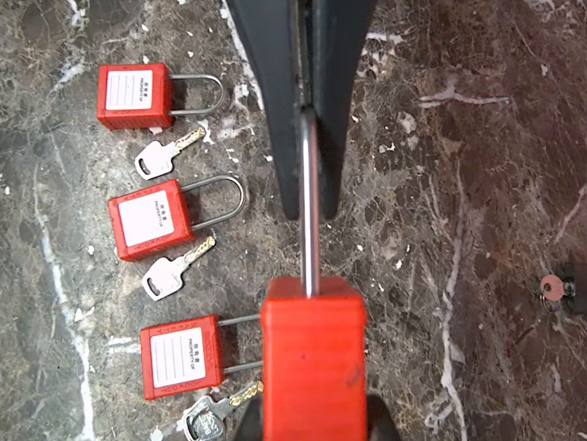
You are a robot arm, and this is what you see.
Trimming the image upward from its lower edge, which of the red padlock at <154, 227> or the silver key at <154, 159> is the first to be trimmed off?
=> the red padlock
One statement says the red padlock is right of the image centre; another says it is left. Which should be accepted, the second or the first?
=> the second
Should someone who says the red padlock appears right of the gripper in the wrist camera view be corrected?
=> yes
